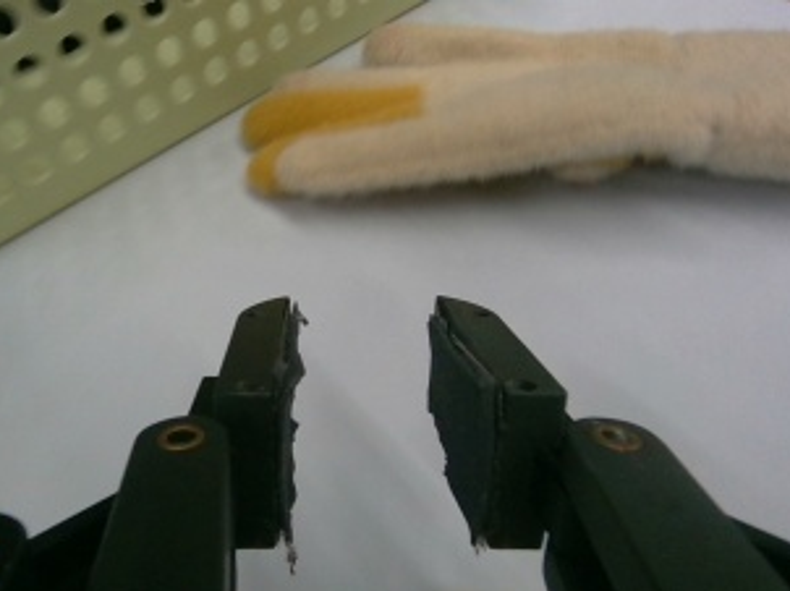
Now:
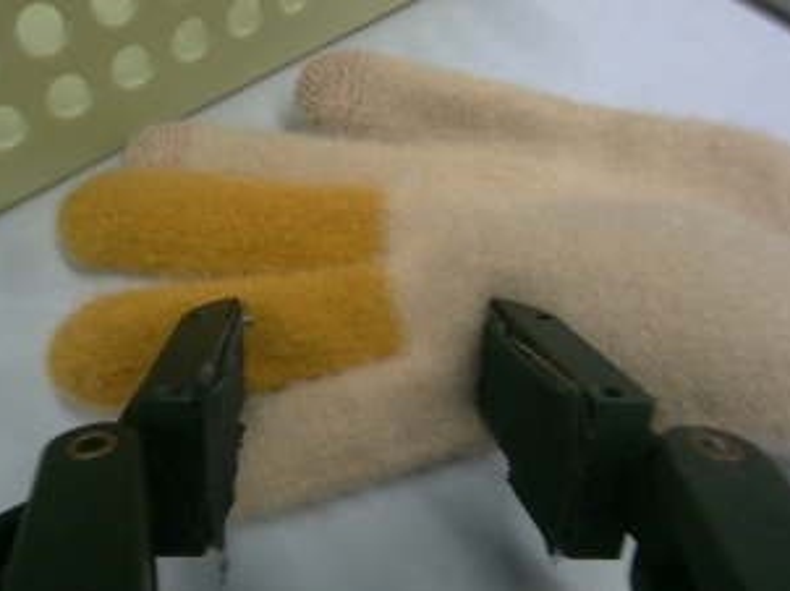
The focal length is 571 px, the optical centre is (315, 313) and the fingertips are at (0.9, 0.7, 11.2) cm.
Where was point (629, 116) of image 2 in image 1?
[568, 35]
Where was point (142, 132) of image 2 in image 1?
[281, 76]
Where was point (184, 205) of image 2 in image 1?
[311, 102]
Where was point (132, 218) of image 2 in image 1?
[281, 113]
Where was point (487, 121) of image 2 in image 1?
[480, 50]
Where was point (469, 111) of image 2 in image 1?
[468, 46]
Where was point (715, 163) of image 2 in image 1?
[622, 50]
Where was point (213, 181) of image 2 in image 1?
[325, 92]
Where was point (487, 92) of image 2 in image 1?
[478, 34]
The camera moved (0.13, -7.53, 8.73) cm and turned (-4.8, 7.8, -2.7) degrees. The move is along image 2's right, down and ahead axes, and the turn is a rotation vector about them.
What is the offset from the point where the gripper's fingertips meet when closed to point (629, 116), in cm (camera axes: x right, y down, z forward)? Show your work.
Match in image 1: (568, 35)
Lens distortion: small
With the camera's turn undone = (568, 35) rotated by (4.8, -7.8, 2.7) degrees = (502, 0)
Disparity in x = 502 − 629 = -127 px
Pixels from centre = 502 − 315 = 187 px
Depth = (focal length × move right − pixels from centre × move ahead) / disparity = (571 × 0.13 − 187 × 8.73) / (-127) = (74.23 − 1632.51) / (-127) = -1558.28 / (-127) = 12.3 cm
Right of the camera = (x − centre x) × depth / focal length = (629 − 315) × 12.3 / 571 = 6.8 cm
Down from the camera = (y − centre y) × depth / focal length = (116 − 313) × 12.3 / 571 = -4.2 cm
Offset = (right, down, depth) − fingertips = (6.8, -4.2, 12.3) − (0.9, 0.7, 11.2) = (5.9, -4.9, 1.1) cm
Would closing now pinch that exact spot? no
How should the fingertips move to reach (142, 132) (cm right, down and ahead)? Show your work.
Match in image 1: (281, 76)
Lens distortion: small
With the camera's turn undone = (281, 76) rotated by (4.8, -7.8, 2.7) degrees = (212, 10)
Disparity in y = 10 − 132 = -122 px
Pixels from centre = 10 − 313 = -303 px
Depth = (focal length × move down − pixels from centre × move ahead) / disparity = (571 × (-7.53) − (-303) × 8.73) / (-122) = (-4299.63 − (-2645.19)) / (-122) = -1654.44 / (-122) = 13.6 cm
Right of the camera = (x − centre x) × depth / focal length = (142 − 315) × 13.6 / 571 = -4.1 cm
Down from the camera = (y − centre y) × depth / focal length = (132 − 313) × 13.6 / 571 = -4.3 cm
Offset = (right, down, depth) − fingertips = (-4.1, -4.3, 13.6) − (0.9, 0.7, 11.2) = (-5.0, -5.0, 2.4) cm
Would closing now pinch that exact spot? no
